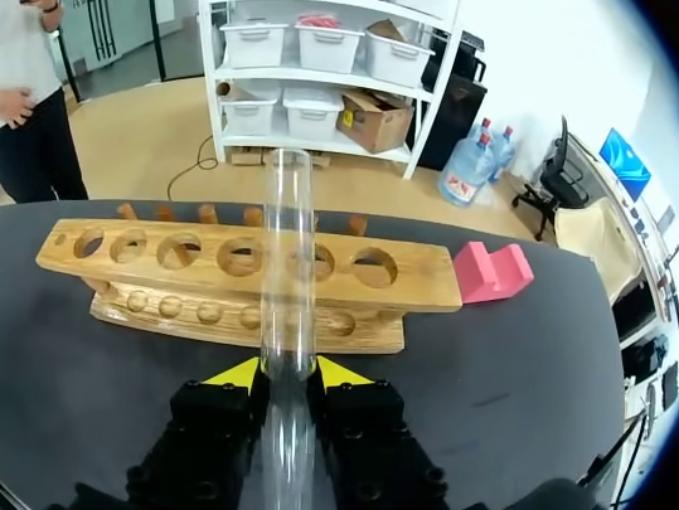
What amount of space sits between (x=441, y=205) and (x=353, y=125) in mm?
696

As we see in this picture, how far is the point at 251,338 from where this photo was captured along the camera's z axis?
15.9cm

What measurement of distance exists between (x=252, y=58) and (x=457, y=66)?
3.892ft

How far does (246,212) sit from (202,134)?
1870 millimetres

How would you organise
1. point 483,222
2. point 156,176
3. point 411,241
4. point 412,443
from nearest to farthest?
point 412,443, point 411,241, point 156,176, point 483,222

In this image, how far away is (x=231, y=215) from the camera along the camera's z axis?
22.8cm

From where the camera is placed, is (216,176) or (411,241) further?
(216,176)

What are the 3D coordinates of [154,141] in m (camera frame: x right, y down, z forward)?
(-1.301, -0.854, 1.459)

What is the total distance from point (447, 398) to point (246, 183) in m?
1.395

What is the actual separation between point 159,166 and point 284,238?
1720 millimetres

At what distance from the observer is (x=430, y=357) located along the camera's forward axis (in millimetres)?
190

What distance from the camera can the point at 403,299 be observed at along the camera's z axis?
0.113m

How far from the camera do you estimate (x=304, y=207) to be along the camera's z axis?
10.2cm

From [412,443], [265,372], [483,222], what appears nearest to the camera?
[412,443]

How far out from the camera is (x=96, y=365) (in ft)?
0.402

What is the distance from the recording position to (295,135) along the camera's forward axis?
1329mm

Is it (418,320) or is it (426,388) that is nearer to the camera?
(426,388)

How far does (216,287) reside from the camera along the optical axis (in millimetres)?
99

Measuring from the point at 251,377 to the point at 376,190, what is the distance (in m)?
1.460

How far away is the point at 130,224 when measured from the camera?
10.7 cm

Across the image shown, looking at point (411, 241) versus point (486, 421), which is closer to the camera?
point (486, 421)

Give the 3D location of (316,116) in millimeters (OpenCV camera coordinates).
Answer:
(-93, -708, 1227)

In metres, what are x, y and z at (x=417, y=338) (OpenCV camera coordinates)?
(0.063, 0.064, 0.197)
